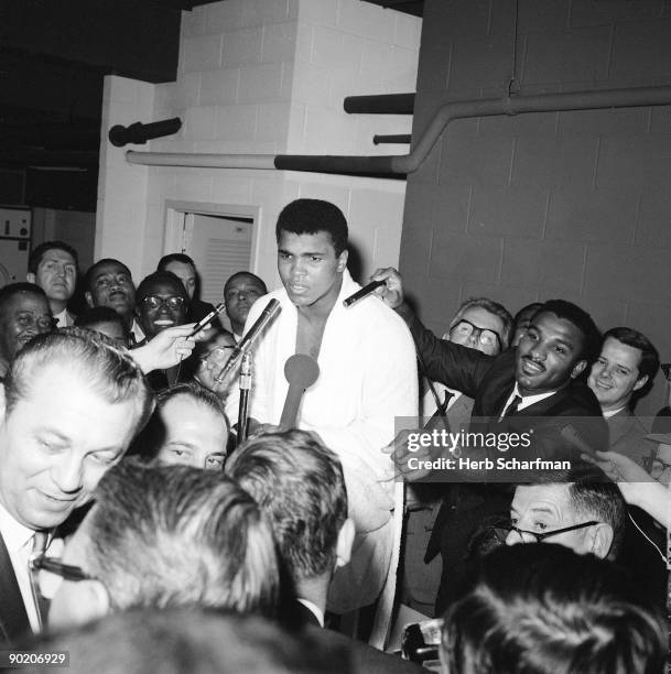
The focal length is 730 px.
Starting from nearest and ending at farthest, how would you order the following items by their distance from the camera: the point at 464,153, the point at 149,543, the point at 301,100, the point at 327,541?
the point at 149,543
the point at 327,541
the point at 464,153
the point at 301,100

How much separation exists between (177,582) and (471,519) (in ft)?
7.04

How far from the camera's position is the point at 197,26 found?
5805 millimetres

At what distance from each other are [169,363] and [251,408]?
0.44 m

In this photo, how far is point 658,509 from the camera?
2.03m

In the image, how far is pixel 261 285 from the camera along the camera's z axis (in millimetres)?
4500

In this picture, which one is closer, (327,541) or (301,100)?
(327,541)

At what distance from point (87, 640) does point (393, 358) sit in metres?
2.03

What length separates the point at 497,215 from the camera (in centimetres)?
397

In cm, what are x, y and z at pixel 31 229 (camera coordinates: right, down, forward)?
(-430, -152, 1035)

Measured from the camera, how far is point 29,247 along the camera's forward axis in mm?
10008

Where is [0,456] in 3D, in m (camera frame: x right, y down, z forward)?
(-0.63, 0.22, 1.37)

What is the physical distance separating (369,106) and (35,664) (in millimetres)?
4980

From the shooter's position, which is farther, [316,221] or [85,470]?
[316,221]

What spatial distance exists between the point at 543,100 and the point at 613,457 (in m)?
2.20

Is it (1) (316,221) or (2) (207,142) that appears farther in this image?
(2) (207,142)

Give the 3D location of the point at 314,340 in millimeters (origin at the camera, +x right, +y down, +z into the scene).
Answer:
(-75, 14, 2633)

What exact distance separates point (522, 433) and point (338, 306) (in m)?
0.82

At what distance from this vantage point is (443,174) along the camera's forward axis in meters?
4.21

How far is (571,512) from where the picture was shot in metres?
2.02

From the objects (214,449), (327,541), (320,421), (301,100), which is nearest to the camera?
(327,541)

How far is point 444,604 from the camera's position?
8.49 feet

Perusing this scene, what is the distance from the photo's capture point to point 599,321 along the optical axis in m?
3.52
